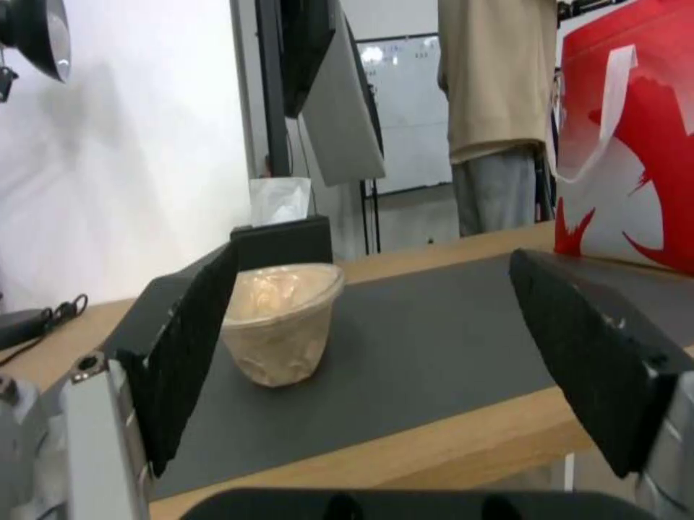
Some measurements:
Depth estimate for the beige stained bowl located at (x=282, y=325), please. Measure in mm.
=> 289 millimeters or so.
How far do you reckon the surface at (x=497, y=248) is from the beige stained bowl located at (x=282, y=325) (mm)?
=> Approximately 617 millimeters.
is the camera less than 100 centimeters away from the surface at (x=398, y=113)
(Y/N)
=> N
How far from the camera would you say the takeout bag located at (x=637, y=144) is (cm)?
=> I'd estimate 47.2 centimeters.
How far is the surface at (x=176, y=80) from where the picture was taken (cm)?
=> 78.9 centimeters, roughly.
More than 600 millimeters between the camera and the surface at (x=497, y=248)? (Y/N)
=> Y
